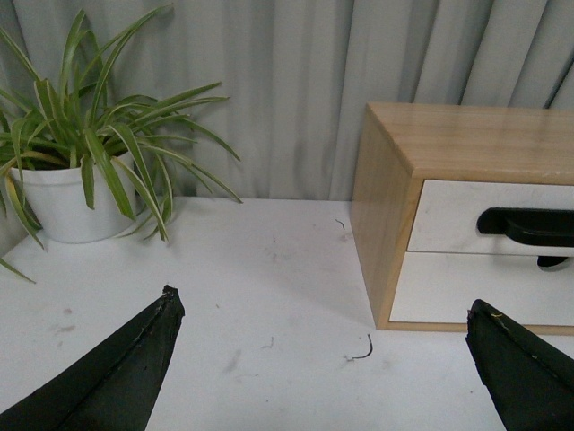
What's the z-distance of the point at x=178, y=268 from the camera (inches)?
20.2 inches from the camera.
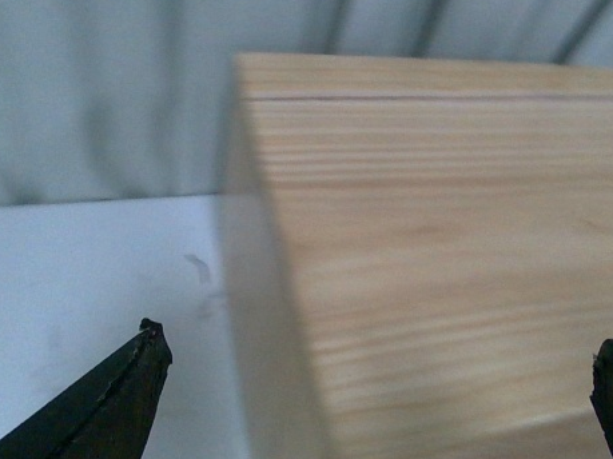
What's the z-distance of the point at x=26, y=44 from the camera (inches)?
14.4 inches from the camera.
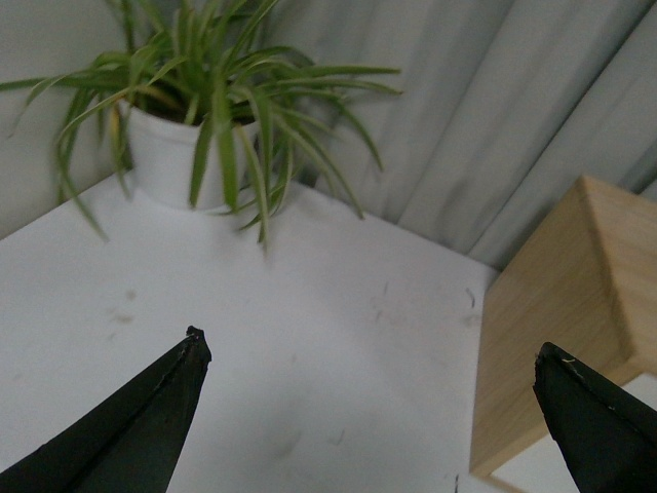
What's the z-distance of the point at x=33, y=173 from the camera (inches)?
17.1 inches from the camera.
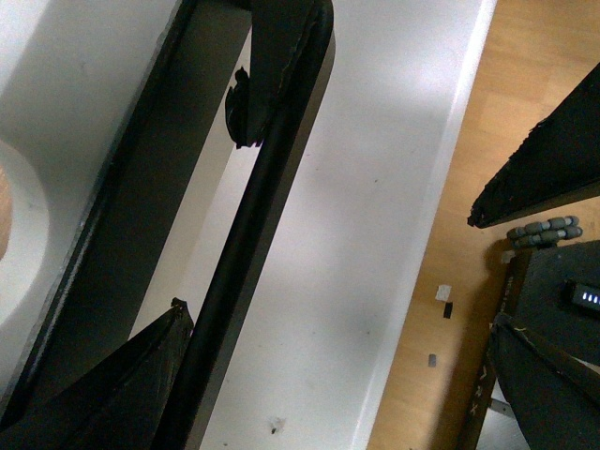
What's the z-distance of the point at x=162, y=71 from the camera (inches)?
3.5 inches from the camera.
